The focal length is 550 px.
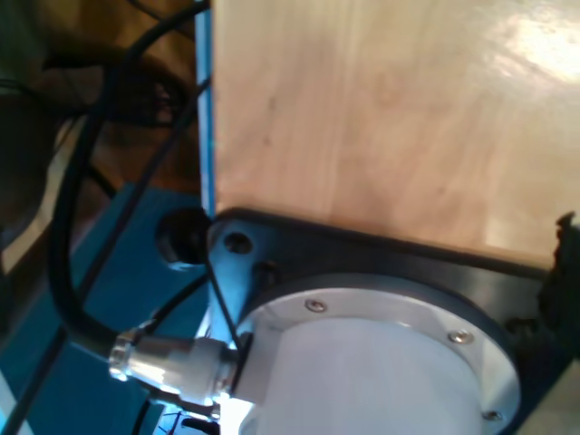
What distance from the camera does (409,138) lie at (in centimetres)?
17.0

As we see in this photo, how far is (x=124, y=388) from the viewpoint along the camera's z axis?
0.98m

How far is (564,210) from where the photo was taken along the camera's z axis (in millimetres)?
175

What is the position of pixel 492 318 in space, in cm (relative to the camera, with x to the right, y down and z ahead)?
(7.5, 3.6, 20.5)

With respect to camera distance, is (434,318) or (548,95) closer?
(548,95)

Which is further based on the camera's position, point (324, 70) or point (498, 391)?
point (498, 391)

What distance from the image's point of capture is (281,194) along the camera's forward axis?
0.644ft

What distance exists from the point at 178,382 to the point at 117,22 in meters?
1.01

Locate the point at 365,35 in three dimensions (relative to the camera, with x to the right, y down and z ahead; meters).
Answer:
(0.021, -0.051, 0.153)

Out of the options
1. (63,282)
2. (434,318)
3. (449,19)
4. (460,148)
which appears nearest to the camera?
(449,19)

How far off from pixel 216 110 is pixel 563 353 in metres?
0.15

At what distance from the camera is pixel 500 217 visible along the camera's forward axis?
0.18 meters

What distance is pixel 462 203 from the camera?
18.1 cm

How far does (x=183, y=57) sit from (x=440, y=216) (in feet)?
3.40

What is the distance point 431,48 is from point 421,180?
0.04 meters

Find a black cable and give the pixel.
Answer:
(67,236)

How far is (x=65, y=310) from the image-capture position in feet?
0.76

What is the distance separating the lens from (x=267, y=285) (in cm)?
21.6
